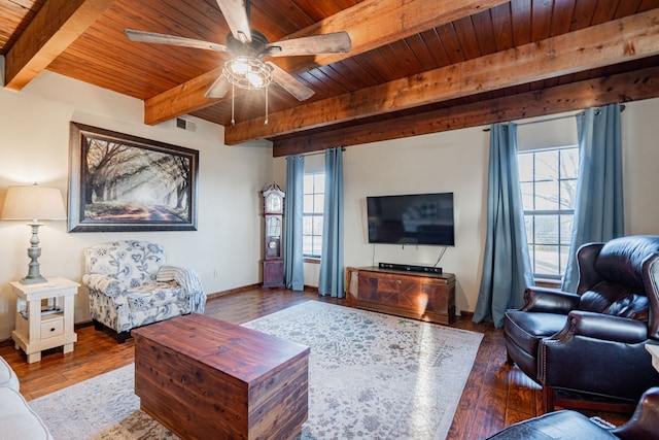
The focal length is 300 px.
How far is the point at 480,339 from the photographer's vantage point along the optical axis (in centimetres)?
311

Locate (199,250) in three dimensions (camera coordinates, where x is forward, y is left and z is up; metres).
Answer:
(4.55, 1.97, -0.47)

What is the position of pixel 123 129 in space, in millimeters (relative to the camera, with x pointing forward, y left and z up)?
(3719, 2558, 1123)

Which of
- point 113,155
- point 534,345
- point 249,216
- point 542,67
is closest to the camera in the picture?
point 534,345

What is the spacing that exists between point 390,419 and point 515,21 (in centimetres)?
296

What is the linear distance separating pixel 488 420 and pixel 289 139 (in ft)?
16.0

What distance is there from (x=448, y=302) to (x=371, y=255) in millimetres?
1413

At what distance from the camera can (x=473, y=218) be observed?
153 inches

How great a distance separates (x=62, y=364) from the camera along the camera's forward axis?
99.3 inches

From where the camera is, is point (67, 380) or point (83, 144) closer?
point (67, 380)

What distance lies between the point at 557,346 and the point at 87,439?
2769 mm

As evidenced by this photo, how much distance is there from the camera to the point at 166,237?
163 inches

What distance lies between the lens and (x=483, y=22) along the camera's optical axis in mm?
2293

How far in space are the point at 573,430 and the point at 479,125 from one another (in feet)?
11.6

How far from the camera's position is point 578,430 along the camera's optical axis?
3.56 feet

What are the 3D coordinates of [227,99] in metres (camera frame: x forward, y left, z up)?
(3.80, 1.30, 1.53)

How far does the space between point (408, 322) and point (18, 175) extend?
14.4 ft

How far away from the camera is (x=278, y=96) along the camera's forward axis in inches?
146

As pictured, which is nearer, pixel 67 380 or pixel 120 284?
pixel 67 380

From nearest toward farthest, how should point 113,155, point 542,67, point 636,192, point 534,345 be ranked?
point 534,345 < point 542,67 < point 636,192 < point 113,155

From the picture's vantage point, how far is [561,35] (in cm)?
244

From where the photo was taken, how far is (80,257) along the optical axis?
11.1 ft

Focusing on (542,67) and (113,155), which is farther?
(113,155)
